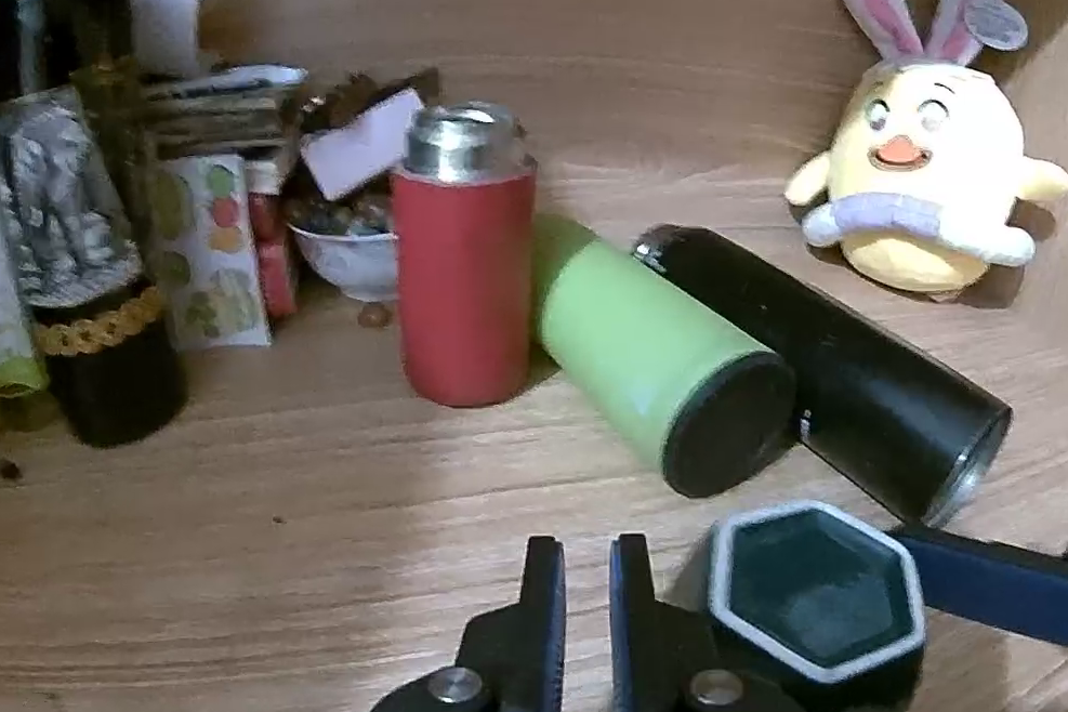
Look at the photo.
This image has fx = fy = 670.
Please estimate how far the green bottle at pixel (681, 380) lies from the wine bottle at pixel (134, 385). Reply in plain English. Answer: The segment joining the green bottle at pixel (681, 380) and the wine bottle at pixel (134, 385) has a length of 0.231 metres.
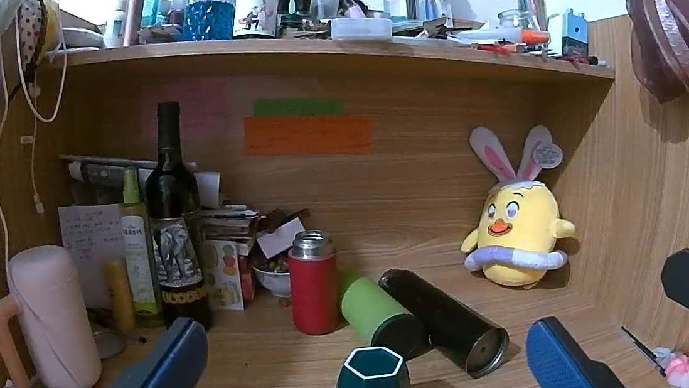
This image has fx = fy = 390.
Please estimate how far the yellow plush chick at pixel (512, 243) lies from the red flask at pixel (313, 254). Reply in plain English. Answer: The segment joining the yellow plush chick at pixel (512, 243) and the red flask at pixel (313, 254) has a length of 0.309 metres.
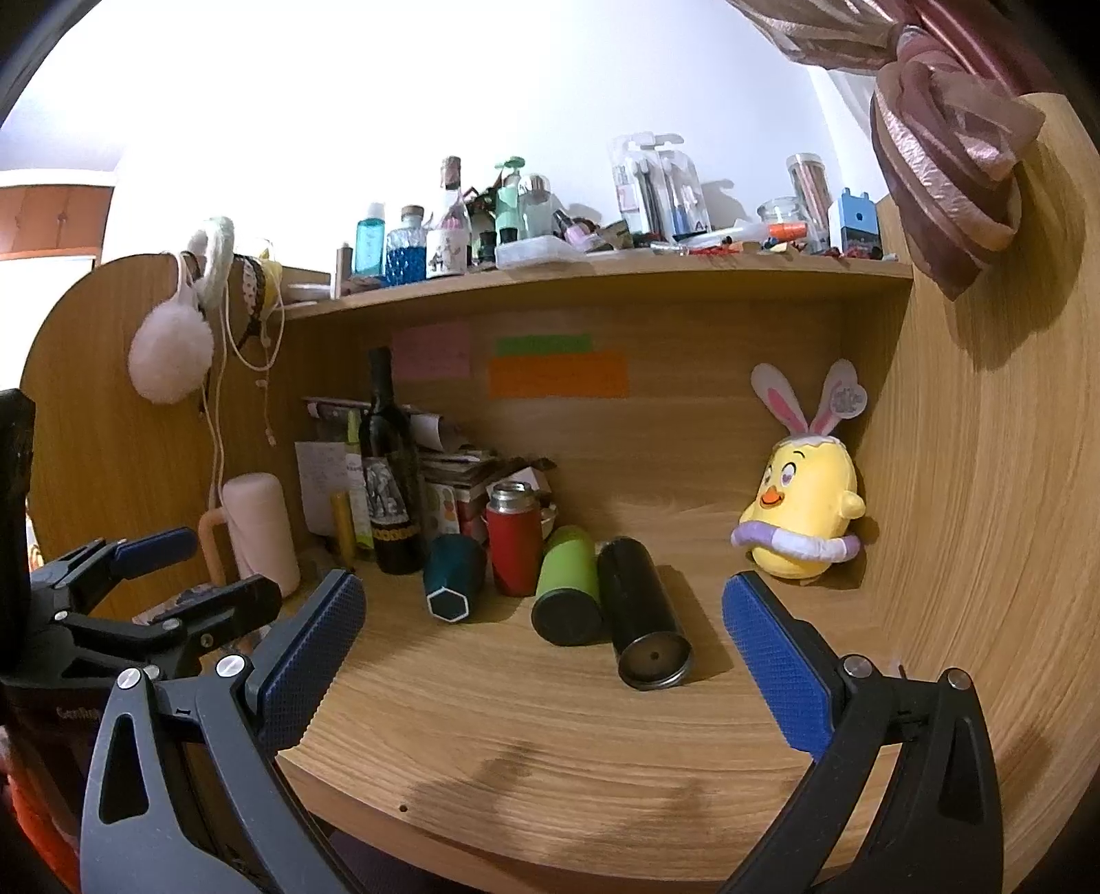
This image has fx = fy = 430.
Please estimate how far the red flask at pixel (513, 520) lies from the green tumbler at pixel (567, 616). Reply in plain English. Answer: The segment joining the red flask at pixel (513, 520) and the green tumbler at pixel (567, 616) has a length of 0.125 metres.
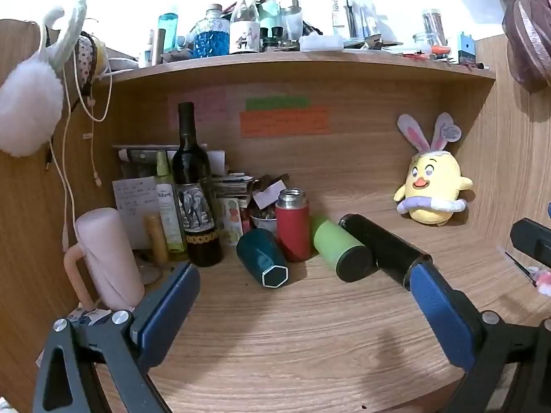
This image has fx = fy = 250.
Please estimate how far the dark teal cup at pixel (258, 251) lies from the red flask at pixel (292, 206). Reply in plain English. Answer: The segment joining the dark teal cup at pixel (258, 251) and the red flask at pixel (292, 206) has a length of 0.095 metres.
